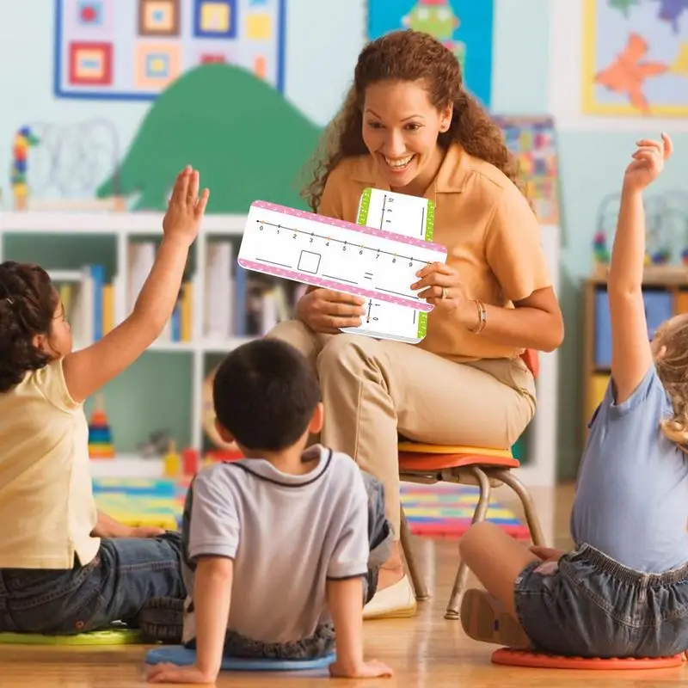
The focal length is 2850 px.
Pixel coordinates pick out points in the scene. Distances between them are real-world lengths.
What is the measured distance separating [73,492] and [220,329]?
6.06 meters

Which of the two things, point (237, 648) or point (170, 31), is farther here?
point (170, 31)

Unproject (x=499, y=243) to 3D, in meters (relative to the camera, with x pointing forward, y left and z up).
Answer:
(5.04, -0.27, 0.18)

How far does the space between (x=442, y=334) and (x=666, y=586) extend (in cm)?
116

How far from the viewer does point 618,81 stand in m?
10.4

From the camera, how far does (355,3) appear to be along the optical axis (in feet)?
34.2

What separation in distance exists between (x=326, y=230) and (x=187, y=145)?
5855 millimetres

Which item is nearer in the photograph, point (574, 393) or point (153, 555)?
point (153, 555)

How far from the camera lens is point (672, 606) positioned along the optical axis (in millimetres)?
3965

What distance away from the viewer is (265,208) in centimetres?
460

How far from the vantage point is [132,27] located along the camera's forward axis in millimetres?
10414

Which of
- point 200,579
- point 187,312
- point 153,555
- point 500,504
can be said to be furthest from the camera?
point 187,312

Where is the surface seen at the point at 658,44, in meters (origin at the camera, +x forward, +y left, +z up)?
(10.45, -1.15, 1.10)

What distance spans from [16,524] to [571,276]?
6656 millimetres

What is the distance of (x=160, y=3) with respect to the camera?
34.2 ft

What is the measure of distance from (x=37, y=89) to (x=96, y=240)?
0.59 metres

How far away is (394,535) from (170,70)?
20.4 ft

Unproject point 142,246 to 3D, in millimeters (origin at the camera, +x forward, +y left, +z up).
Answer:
(10055, 711, 344)

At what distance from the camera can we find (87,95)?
1038 centimetres

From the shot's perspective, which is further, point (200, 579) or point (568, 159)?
point (568, 159)

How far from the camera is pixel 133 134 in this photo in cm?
1042

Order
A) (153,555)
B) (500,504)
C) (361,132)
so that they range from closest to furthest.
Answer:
(153,555)
(361,132)
(500,504)

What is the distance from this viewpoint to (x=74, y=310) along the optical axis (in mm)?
10094
